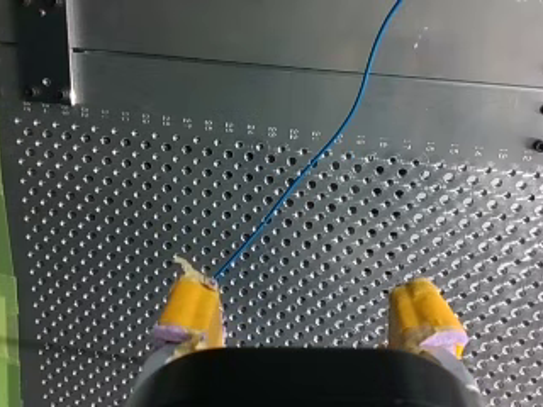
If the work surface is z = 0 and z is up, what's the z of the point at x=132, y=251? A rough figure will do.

0 mm

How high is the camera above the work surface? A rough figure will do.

450 mm

